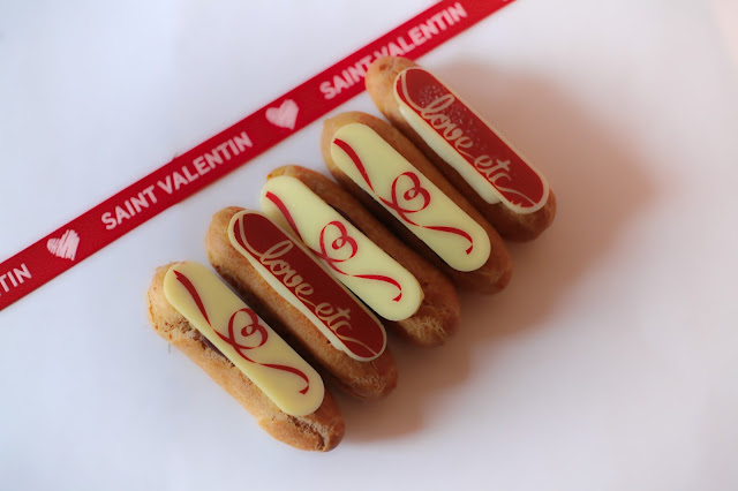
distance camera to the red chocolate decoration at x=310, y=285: 439 mm
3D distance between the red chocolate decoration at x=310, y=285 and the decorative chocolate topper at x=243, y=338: 38 mm
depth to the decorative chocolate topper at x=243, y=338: 438 mm
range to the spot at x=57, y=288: 489 mm
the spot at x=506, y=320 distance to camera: 473 mm
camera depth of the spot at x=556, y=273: 477 mm
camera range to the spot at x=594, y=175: 484 mm
